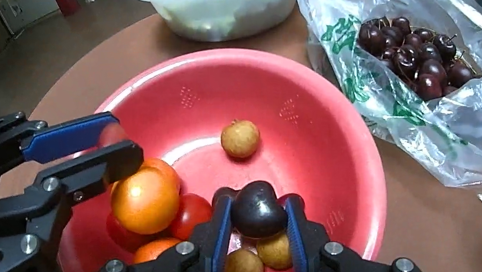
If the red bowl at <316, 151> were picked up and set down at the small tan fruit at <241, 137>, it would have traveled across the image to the left.
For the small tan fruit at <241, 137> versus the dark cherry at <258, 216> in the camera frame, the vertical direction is up.
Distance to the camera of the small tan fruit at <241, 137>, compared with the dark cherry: farther.
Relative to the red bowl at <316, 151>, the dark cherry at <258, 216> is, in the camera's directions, 3.7 cm left, 2.9 cm down and 3.9 cm back.
